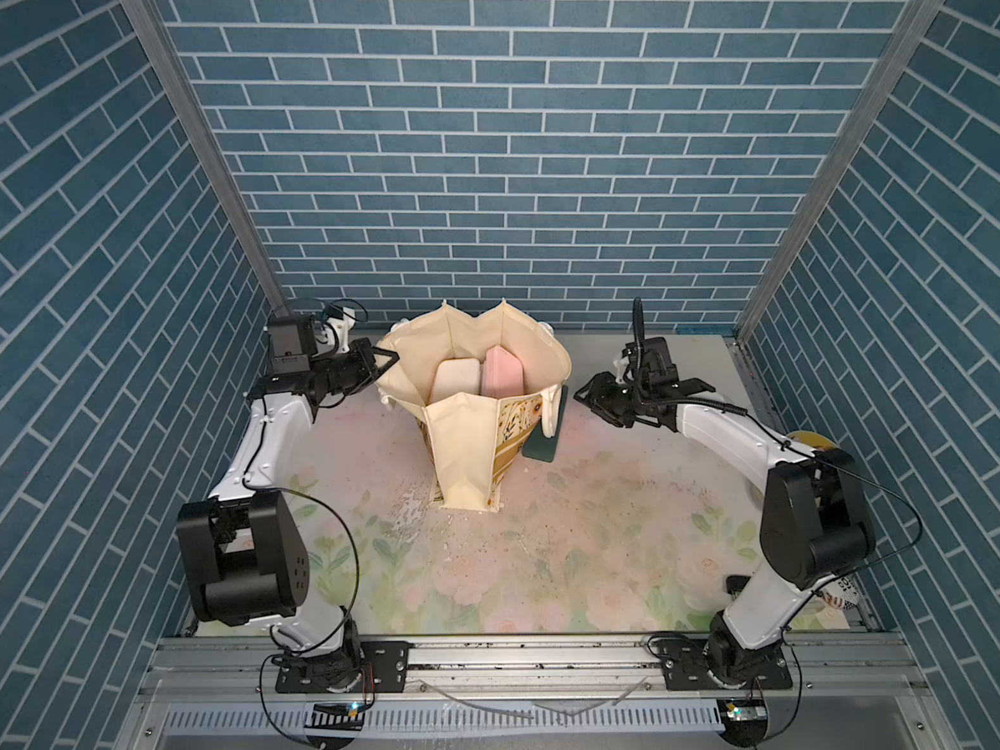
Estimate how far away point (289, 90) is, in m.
0.821
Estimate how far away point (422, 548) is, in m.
0.879
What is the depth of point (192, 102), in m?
0.817
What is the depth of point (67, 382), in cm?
60.7
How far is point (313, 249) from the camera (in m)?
1.073
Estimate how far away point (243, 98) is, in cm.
83.1
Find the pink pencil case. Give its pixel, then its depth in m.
(502, 371), 0.929 m
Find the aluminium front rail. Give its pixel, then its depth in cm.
(183, 689), 74.3 cm
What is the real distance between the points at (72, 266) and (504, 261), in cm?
76.0
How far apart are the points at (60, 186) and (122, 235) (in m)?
0.108
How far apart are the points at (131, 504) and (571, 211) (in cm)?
94.3
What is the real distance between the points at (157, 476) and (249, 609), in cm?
45.2
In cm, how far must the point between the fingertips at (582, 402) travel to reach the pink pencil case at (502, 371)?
16.9
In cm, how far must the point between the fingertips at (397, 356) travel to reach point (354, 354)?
10.5
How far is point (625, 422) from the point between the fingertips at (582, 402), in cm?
10.7
